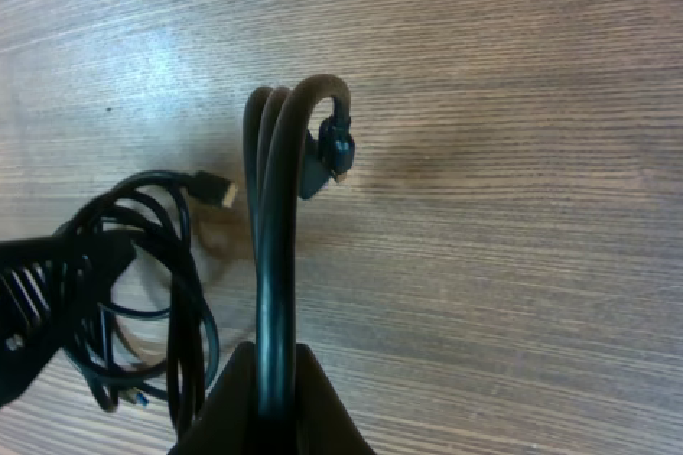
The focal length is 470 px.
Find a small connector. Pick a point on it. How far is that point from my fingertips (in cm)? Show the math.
Where the fingertips would meet: pixel (275, 366), depth ≈ 9.5 cm
Small connector: pixel (212, 188), depth ≈ 26.9 cm
Forward = object depth - fingertip depth = 26.9 - 9.5 = 17.4 cm
Right of the fingertips ≈ -3.6 cm
Down from the fingertips ≈ -3.8 cm
Straight-line distance = √(forward² + right² + down²) = √(17.4² + (-3.6)² + (-3.8)²) = 18.2 cm
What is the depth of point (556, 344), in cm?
21.3
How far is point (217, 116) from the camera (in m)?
0.269
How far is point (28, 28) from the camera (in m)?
0.320
